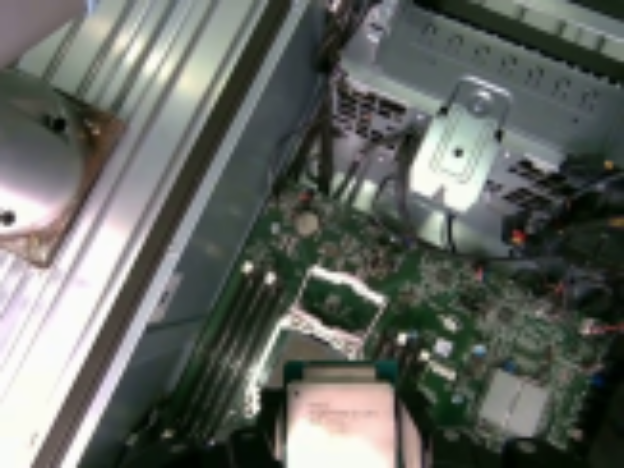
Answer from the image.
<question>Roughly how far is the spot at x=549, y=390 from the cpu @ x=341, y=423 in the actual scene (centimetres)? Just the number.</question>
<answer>25.0</answer>
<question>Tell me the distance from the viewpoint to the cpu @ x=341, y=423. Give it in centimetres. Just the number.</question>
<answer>14.3</answer>
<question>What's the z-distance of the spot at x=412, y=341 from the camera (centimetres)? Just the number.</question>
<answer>30.0</answer>
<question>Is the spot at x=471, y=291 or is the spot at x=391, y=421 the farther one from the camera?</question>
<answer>spot at x=471, y=291</answer>
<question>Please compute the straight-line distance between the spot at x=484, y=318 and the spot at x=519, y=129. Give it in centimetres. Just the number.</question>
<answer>15.1</answer>
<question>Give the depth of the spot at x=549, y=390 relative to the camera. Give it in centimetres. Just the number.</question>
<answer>30.7</answer>
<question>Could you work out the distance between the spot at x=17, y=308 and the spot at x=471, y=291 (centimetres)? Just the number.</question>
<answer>41.2</answer>
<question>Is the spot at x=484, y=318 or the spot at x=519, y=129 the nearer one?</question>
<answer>spot at x=519, y=129</answer>
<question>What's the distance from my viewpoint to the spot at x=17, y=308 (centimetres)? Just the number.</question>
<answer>35.9</answer>
